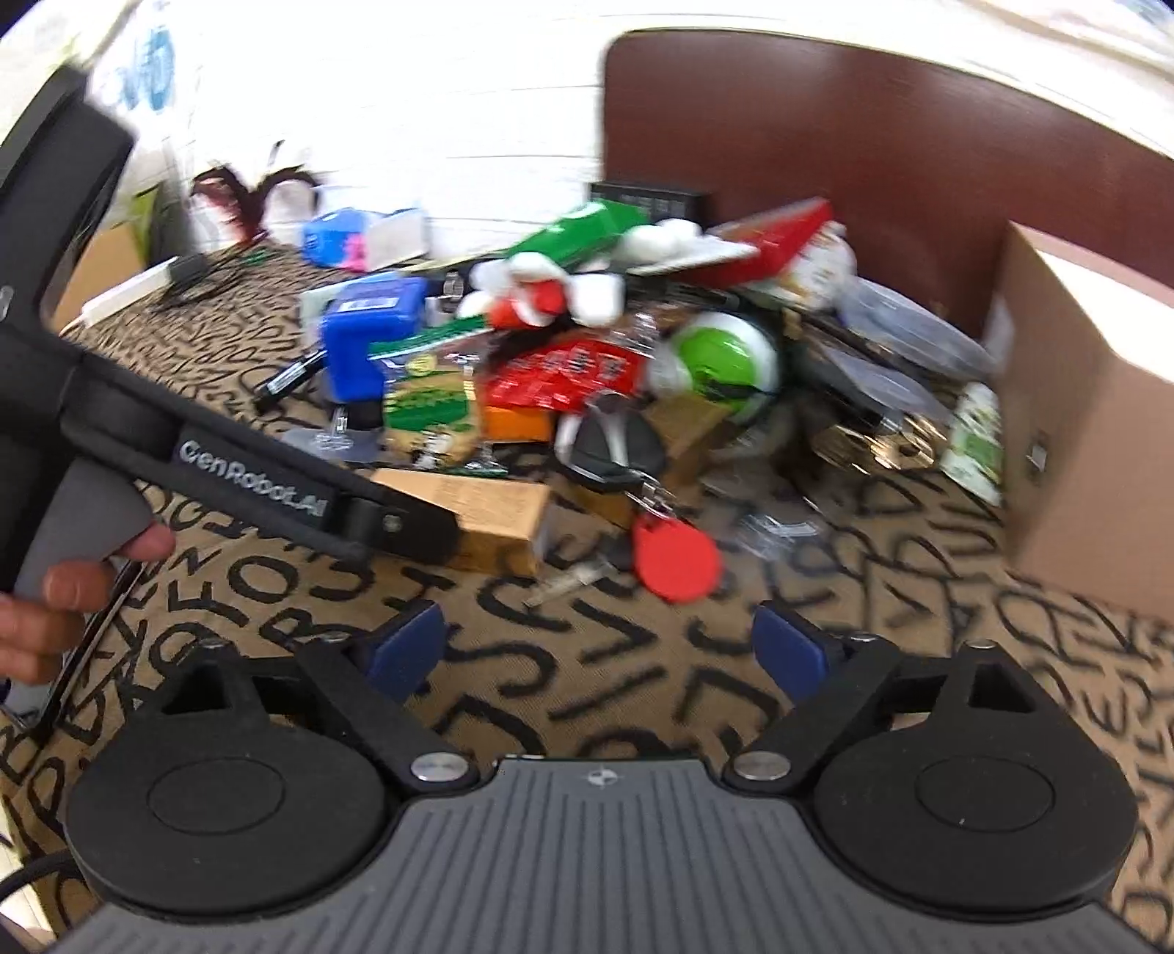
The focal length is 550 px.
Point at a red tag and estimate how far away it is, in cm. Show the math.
Position in the image: (679, 561)
Opposite edges: (633, 553), (721, 568)
Apparent span = √((721 - 633)² + (568 - 553)²) = 89 px
Physical span ≈ 3.4 cm
Depth = focal length × physical span / apparent span = 550 × 3.4 / 89 = 21.0 cm
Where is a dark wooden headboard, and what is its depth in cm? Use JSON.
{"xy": [923, 157], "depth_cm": 31.7}
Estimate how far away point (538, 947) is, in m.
0.033
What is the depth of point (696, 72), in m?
0.366
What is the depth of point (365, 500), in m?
0.119
